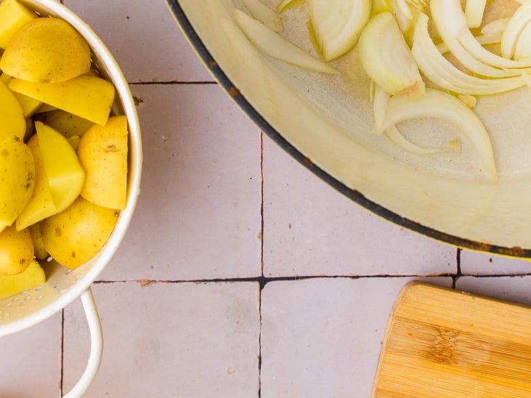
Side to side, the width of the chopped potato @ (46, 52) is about 4.0 cm.
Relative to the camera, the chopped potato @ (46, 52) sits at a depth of 53.1 cm.
